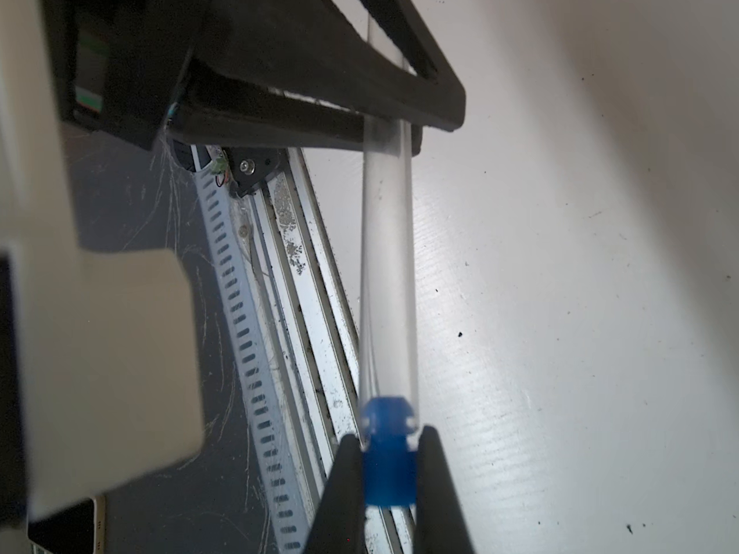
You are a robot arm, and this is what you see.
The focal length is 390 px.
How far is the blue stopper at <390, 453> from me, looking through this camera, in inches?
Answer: 3.5 in
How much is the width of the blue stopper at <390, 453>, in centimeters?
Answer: 1.2 cm
